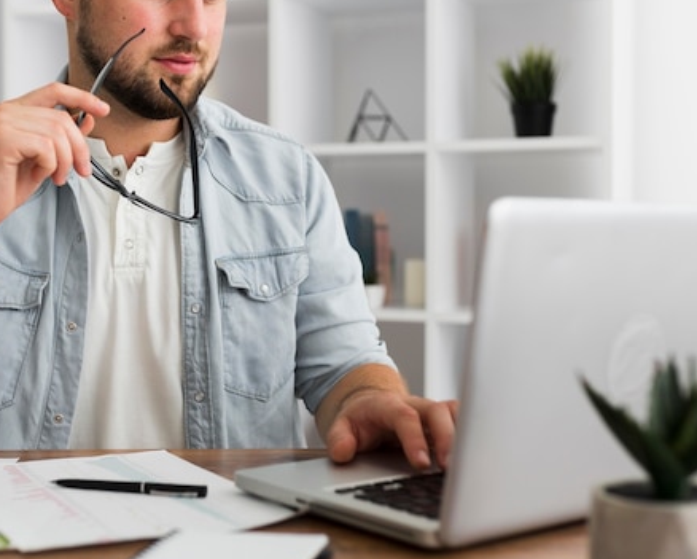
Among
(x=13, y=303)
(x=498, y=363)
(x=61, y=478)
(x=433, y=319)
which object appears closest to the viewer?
(x=498, y=363)

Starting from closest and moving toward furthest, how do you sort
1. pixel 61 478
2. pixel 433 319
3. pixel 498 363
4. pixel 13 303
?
pixel 498 363, pixel 61 478, pixel 13 303, pixel 433 319

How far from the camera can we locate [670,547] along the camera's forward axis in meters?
0.66

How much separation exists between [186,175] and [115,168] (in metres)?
0.11

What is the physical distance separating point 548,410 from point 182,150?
108cm

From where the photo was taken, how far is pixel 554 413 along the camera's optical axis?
0.83 m

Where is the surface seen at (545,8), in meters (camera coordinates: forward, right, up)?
(3.08, 0.53, 0.73)

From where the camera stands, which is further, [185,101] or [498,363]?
[185,101]

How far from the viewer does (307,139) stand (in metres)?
3.11

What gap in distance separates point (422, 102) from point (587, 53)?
468 millimetres

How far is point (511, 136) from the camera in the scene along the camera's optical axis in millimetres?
3139

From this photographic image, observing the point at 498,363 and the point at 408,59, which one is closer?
the point at 498,363

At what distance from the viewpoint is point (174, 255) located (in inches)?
66.4

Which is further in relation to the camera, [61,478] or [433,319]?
[433,319]

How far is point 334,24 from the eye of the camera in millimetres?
3292

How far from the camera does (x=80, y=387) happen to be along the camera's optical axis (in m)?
1.61

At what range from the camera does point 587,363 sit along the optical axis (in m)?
0.82

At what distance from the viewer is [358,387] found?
1.51 meters

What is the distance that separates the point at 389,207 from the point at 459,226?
303 mm

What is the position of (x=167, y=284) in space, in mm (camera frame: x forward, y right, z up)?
(1673, -267, -7)

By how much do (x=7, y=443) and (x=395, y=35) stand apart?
1.98 meters

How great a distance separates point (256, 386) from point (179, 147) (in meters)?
0.40

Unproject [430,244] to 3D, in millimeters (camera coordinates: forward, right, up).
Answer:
(2849, 204, 88)
